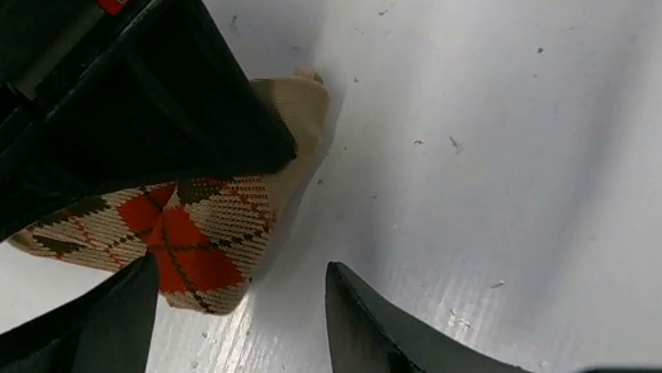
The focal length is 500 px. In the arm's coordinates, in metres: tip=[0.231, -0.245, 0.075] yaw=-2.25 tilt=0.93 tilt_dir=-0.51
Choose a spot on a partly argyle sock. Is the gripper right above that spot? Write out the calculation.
Partly argyle sock: pixel (207, 227)
Where the gripper would land: (282, 259)
Error right in the image ≈ -0.019 m
Error up in the image ≈ 0.013 m
Image right, in the arm's axes = (cos(yaw), sin(yaw)) = (cos(-2.25), sin(-2.25)) = (-0.628, -0.778)
Image up, in the arm's axes = (-sin(yaw), cos(yaw)) = (0.778, -0.628)
Move = error right · image right + error up · image up = -0.019 · (-0.628, -0.778) + 0.013 · (0.778, -0.628) = (0.022, 0.007) m
Target = tip + move = (0.231, -0.245) + (0.022, 0.007) = (0.253, -0.238) m
Distance to move = √(0.022² + 0.007²) = 0.023 m
Lined up (within 0.02 m)? 0.023 ≥ 0.02, so no
